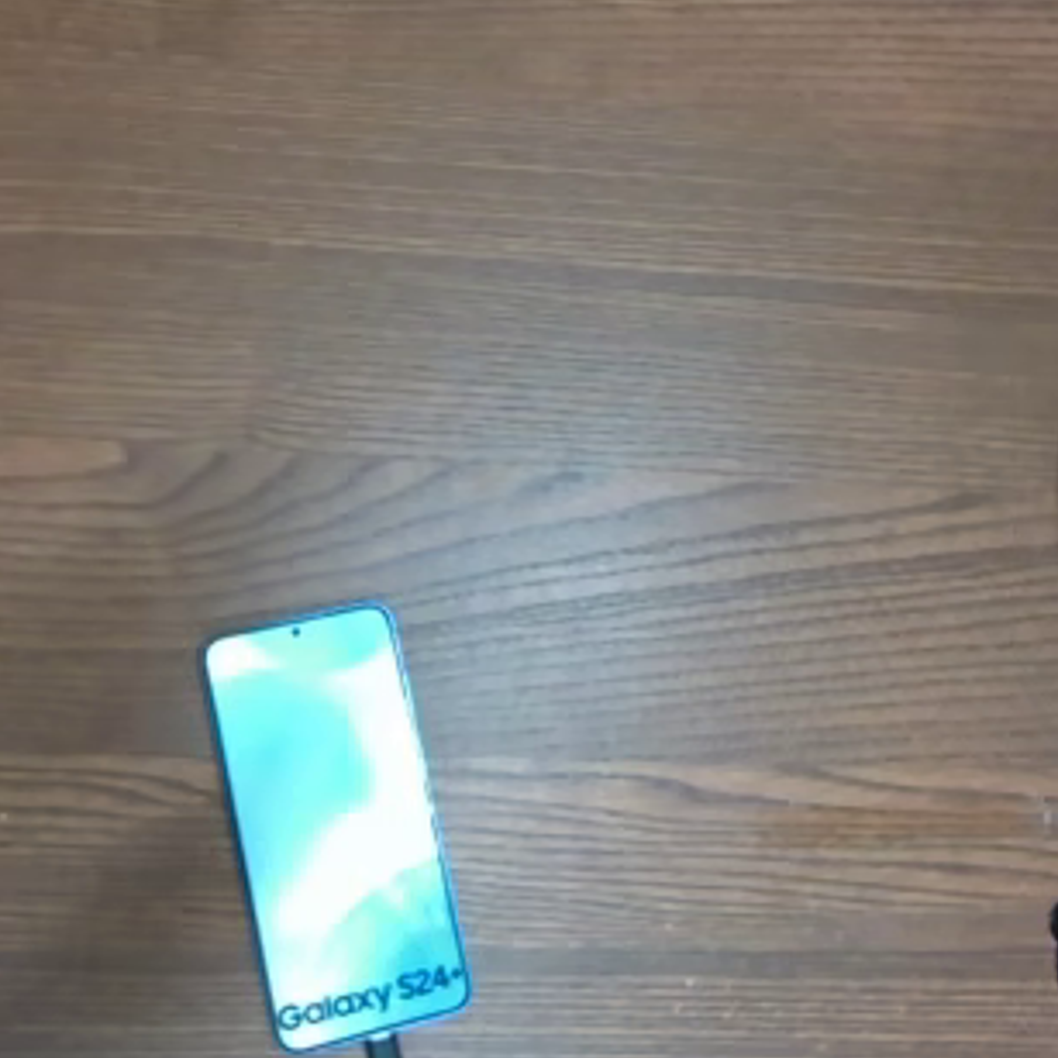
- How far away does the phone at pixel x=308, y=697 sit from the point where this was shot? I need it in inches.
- ~17.1 in
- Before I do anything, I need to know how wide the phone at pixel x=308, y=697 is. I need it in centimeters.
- ~7.5 cm
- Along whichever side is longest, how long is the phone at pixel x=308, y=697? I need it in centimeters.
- ~15.5 cm
